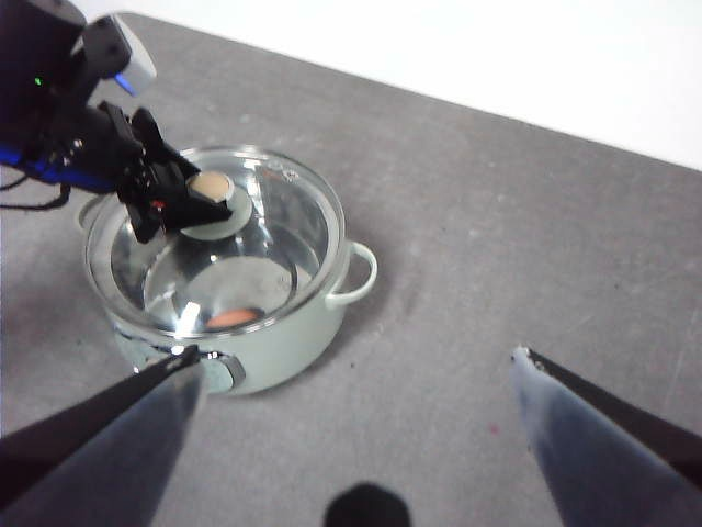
am i right that the spot at (623, 132) is further from camera than the spot at (113, 158) -> yes
Tell me how far into the scene the spot at (38, 130) sits, measured from the camera. I need it in centimeters. -> Roughly 34.2 centimeters from the viewpoint.
Tell me the distance between the camera and the spot at (664, 301). I need it in centimeters. -> Close to 60.5 centimeters.
